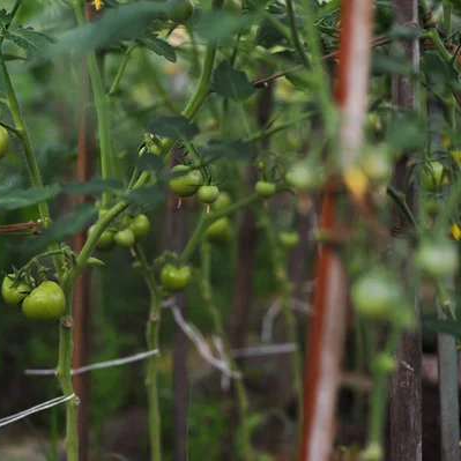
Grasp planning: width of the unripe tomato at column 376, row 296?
Best guess: 1.7 inches.
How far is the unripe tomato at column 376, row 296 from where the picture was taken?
Estimated at 37.4 inches.
